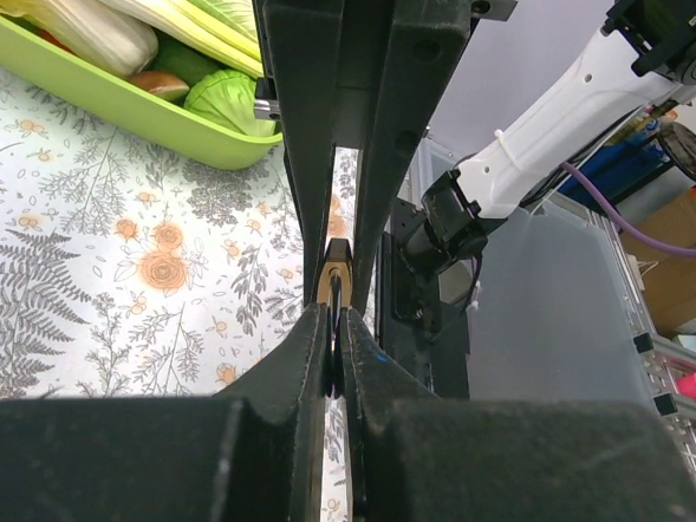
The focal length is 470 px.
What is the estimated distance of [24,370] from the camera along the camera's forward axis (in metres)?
0.34

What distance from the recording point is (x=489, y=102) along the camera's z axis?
2.480 feet

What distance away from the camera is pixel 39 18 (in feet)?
1.42

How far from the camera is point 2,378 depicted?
1.089 feet

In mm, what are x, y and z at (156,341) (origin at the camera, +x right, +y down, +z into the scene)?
(-168, 71, 401)

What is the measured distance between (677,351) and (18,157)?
992 mm

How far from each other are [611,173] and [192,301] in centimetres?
257.1

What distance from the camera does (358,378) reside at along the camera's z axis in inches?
3.49

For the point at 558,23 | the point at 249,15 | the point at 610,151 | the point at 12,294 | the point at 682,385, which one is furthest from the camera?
the point at 610,151

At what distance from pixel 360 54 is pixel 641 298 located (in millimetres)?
940

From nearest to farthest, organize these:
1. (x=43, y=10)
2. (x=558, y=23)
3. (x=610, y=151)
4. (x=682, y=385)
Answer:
(x=43, y=10) < (x=558, y=23) < (x=682, y=385) < (x=610, y=151)

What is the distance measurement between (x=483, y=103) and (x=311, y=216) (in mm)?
677

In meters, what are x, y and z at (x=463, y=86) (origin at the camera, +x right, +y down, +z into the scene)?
(0.184, -0.277, 0.738)

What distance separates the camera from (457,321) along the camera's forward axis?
602mm

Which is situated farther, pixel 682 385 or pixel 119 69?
pixel 682 385

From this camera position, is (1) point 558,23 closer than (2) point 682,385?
Yes

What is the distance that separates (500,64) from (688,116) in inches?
85.93

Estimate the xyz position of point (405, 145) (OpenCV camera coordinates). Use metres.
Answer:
(0.019, -0.039, 0.157)

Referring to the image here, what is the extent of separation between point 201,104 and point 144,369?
0.27 metres

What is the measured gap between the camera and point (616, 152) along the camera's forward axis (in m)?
2.39

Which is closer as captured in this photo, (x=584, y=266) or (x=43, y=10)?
(x=43, y=10)

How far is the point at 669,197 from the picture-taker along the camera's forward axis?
225.7 centimetres

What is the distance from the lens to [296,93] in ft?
0.47
